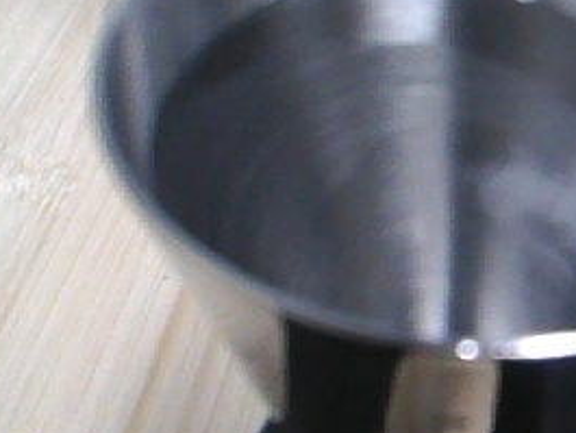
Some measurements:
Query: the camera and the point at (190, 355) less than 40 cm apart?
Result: Yes.
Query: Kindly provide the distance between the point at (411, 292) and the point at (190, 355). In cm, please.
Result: 10.0 cm
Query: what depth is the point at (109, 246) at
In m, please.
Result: Estimated at 0.230 m.
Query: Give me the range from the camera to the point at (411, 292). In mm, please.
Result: Looks like 121 mm.
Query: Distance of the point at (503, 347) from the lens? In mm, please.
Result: I'd estimate 68 mm.
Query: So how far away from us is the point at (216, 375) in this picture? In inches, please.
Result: Roughly 8.3 in from the viewpoint.
